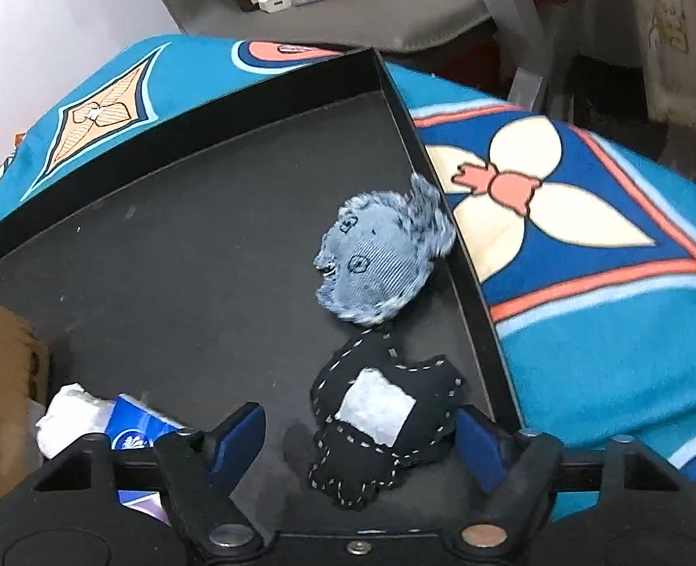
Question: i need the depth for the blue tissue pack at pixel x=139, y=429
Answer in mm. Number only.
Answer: 156

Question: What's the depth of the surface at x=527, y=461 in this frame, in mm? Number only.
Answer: 76

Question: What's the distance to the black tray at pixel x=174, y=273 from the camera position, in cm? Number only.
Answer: 22.3

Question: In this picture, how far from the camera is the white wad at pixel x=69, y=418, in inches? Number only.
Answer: 6.4

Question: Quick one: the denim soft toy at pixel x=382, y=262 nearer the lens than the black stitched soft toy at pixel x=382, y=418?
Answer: no

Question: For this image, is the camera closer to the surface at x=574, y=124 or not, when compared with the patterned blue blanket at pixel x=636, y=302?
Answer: no

